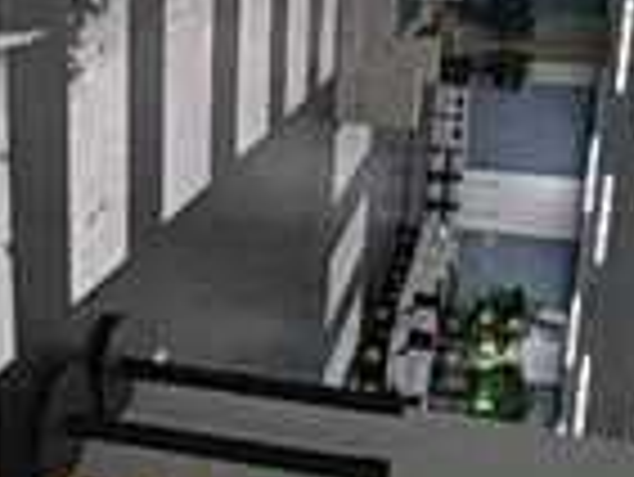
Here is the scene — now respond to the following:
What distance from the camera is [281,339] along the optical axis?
223.31 inches

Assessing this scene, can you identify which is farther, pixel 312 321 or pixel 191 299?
pixel 312 321

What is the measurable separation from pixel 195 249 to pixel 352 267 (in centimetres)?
477.8

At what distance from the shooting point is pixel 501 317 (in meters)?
11.40

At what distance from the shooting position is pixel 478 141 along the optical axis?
14468 millimetres

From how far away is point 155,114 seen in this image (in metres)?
3.14

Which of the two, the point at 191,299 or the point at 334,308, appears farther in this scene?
the point at 334,308

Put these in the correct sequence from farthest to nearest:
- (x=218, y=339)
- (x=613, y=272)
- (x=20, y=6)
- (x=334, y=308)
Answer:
1. (x=613, y=272)
2. (x=334, y=308)
3. (x=218, y=339)
4. (x=20, y=6)

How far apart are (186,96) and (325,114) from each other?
115.78 inches

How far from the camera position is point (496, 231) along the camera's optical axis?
14651mm

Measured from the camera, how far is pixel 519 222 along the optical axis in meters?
14.54

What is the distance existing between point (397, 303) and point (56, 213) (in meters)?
8.04

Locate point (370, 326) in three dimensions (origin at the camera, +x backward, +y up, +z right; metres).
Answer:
(-10.108, -0.865, 0.517)

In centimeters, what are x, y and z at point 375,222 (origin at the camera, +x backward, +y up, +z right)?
(-1005.4, 17.8, 56.8)

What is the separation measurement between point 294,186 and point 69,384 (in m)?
3.08

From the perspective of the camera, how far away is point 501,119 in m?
14.33

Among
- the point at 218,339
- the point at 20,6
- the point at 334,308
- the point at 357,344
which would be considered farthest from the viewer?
the point at 357,344

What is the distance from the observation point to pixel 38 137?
2.33 m

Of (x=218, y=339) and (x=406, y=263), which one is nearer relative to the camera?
(x=218, y=339)

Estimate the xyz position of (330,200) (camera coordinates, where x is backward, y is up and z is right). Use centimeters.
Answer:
(-697.0, 28.2, 8.0)

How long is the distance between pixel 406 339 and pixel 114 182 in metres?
7.37

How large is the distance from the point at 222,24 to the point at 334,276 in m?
4.02

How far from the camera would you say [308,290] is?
6.41m
